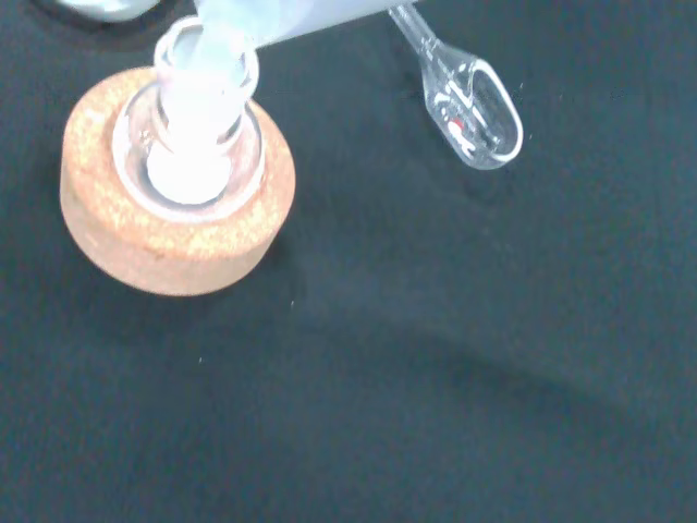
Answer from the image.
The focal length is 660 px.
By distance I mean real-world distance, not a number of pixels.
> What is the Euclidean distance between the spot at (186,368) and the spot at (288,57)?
16.1 centimeters
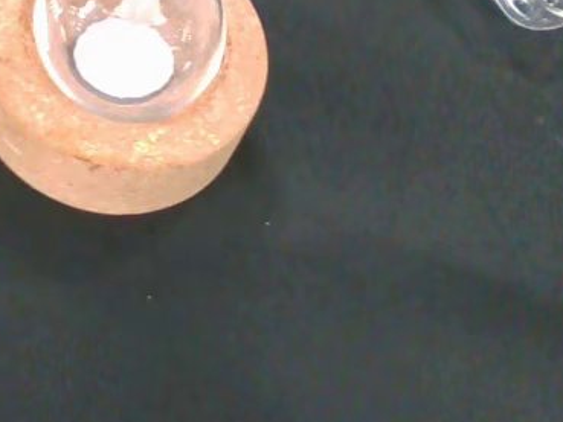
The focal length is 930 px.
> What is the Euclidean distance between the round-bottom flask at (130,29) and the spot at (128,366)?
8.6 centimeters
